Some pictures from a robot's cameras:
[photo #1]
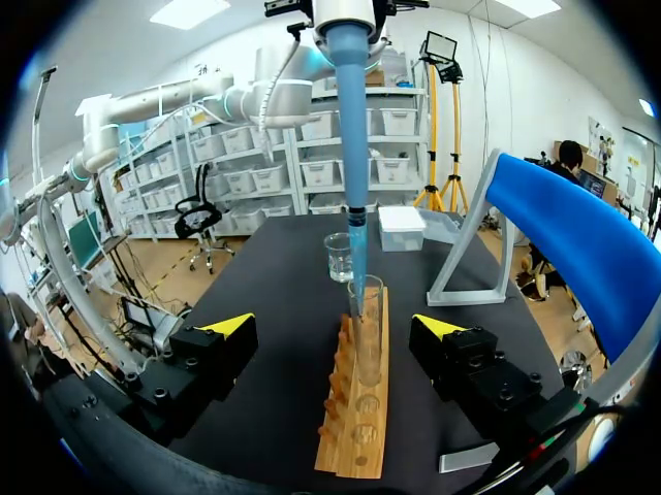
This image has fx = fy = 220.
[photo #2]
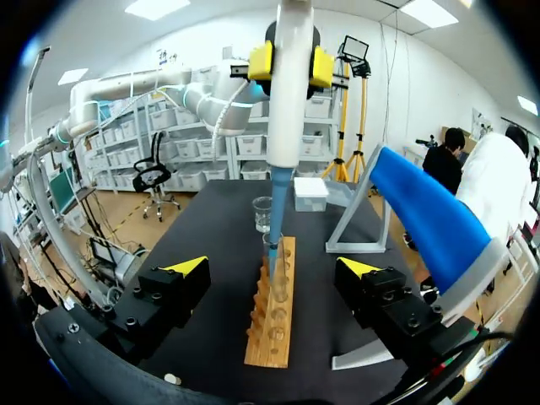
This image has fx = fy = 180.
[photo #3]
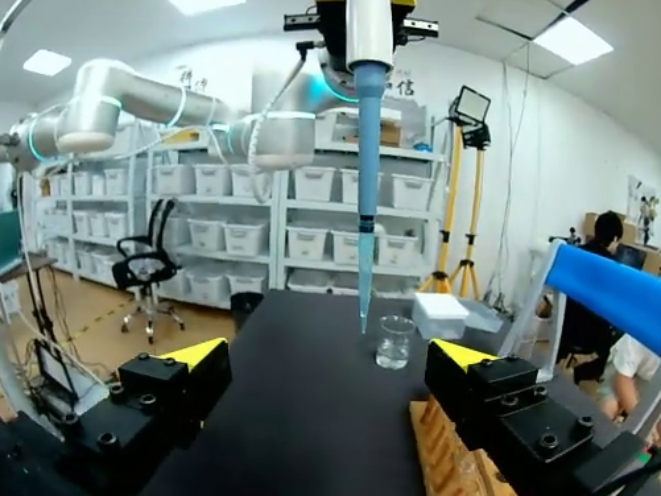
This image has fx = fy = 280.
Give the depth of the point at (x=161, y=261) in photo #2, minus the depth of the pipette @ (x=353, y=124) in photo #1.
0.30 m

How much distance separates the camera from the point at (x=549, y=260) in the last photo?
around 0.34 m

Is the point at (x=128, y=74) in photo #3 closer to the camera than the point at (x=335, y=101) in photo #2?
yes

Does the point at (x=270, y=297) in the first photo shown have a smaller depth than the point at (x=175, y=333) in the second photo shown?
no

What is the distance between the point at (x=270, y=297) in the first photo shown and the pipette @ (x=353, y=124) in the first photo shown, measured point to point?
around 0.40 m

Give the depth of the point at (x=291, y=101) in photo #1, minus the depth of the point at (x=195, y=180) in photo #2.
-1.77 m

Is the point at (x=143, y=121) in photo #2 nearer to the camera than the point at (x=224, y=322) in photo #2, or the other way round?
the point at (x=224, y=322) in photo #2

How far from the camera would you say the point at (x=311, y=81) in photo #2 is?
around 0.10 m

